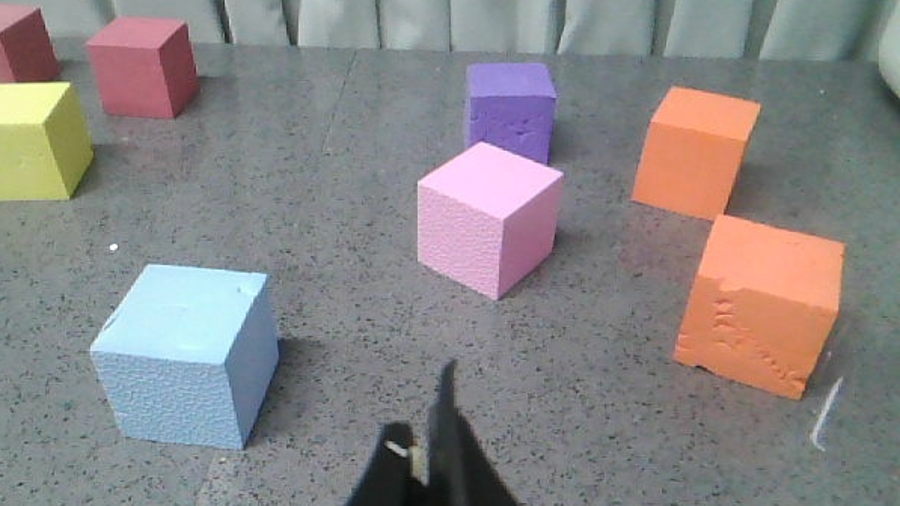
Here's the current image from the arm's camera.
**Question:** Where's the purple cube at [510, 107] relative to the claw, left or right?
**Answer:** To grasp the purple cube at [510, 107], the jaws have to slide right.

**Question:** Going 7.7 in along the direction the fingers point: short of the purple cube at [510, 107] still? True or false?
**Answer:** True

